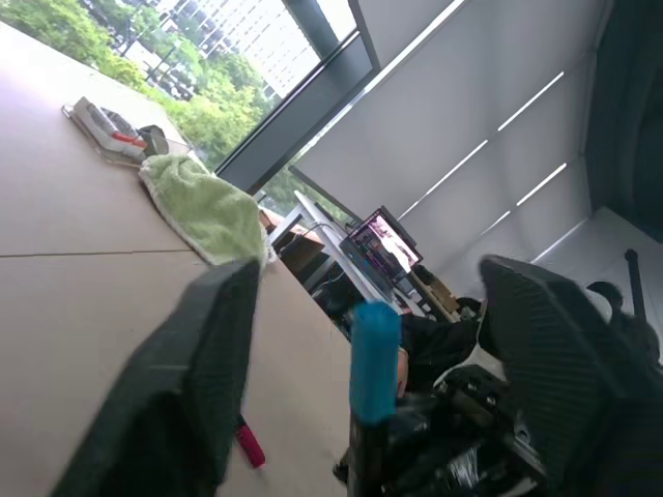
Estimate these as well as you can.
depth of the spot at pixel x=247, y=441
Use a full sentence.
The depth at the spot at pixel x=247, y=441 is 297 mm.
Estimate how far from the lens the spot at pixel x=169, y=210 is. Use a full sentence.
The camera's distance to the spot at pixel x=169, y=210 comes out to 463 mm.
How do the spot at pixel x=31, y=309 and the spot at pixel x=537, y=298 compare, which is closer to the camera? Use a full sentence.
Weighing the spot at pixel x=31, y=309 against the spot at pixel x=537, y=298 for camera distance, the nearer is the spot at pixel x=537, y=298.
Which of the spot at pixel x=178, y=162 and the spot at pixel x=487, y=428 is at the front, depth-wise? Use a full sentence.
Of the spot at pixel x=178, y=162 and the spot at pixel x=487, y=428, the lower depth value goes to the spot at pixel x=487, y=428.
How far does the spot at pixel x=372, y=252 lie from the point of view of this shot? Use a full sentence.
In this image, the depth of the spot at pixel x=372, y=252 is roughly 1202 mm.
